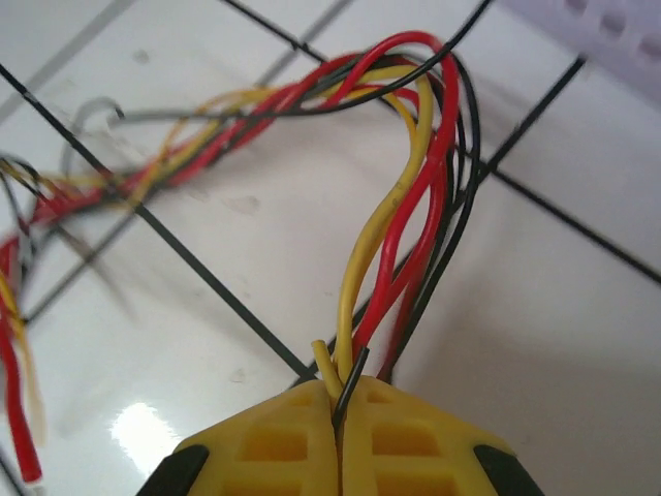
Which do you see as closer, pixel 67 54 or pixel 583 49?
pixel 583 49

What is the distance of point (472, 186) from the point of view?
146 millimetres

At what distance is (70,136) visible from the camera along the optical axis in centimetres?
18.9

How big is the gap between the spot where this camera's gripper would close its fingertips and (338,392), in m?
0.013

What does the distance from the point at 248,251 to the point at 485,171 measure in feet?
0.309

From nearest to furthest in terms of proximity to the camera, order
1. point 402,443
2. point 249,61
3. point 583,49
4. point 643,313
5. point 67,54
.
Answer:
point 402,443, point 643,313, point 583,49, point 249,61, point 67,54

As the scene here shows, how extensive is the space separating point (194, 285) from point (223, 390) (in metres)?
0.041

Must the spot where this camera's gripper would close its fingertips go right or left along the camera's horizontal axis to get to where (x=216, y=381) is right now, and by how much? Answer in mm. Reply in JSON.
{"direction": "left", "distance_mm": 43}

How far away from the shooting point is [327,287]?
5.82 inches

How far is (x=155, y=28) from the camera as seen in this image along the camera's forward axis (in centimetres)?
20.0

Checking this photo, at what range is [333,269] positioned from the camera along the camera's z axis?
15.0 centimetres

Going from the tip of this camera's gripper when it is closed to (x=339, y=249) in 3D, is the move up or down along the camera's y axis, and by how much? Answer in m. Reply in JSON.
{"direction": "up", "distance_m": 0.035}

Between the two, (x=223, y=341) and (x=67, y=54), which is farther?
(x=67, y=54)

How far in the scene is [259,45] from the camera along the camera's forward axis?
18.6cm

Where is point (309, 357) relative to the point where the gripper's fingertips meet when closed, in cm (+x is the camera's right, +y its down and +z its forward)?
(-0.9, 0.2, 4.9)

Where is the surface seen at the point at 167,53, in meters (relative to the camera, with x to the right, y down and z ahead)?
(-0.078, -0.095, 0.194)

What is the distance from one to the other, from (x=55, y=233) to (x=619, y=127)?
22.9 cm

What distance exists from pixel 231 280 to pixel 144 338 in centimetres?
4.0

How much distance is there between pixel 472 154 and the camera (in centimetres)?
15.1

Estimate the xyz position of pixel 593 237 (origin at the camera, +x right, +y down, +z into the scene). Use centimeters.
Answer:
(9.0, -0.5, 13.8)

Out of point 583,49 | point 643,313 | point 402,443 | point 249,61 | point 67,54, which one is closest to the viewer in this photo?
point 402,443

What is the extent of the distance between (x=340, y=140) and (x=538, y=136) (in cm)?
7.5

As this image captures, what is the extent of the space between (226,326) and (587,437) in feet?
0.401

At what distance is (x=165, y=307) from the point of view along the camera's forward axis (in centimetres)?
15.6

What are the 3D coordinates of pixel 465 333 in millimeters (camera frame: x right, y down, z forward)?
(45, 27, 136)

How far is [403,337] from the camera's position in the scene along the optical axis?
0.452ft

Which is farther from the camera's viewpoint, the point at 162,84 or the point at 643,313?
the point at 162,84
